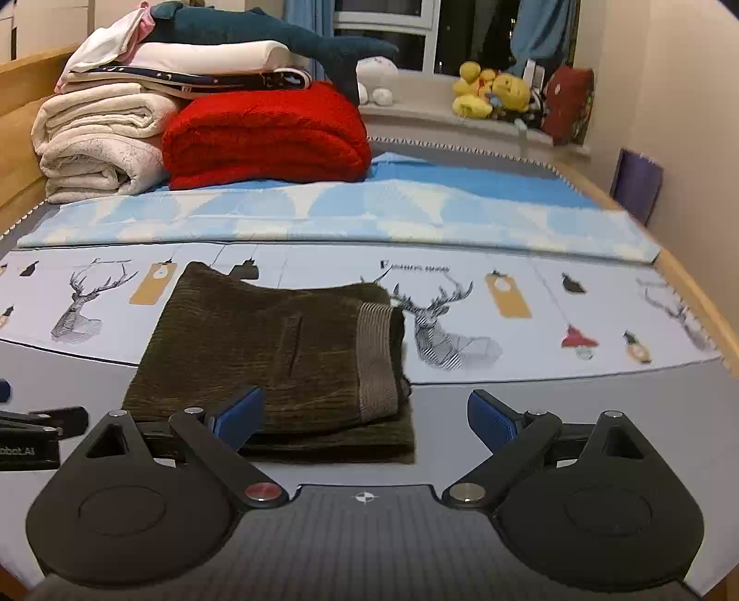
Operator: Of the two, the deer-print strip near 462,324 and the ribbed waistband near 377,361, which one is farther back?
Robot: The deer-print strip is more distant.
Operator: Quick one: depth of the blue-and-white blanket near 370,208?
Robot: About 0.765 metres from the camera.
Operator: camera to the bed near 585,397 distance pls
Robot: The depth is 0.397 metres.
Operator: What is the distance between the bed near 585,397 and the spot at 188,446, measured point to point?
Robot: Somewhere around 0.483 metres.
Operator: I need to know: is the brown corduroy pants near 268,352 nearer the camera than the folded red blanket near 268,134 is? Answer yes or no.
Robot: Yes.
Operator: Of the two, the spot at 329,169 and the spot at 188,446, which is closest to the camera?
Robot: The spot at 188,446 is closer to the camera.
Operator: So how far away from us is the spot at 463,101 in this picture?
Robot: The depth is 1.153 metres.
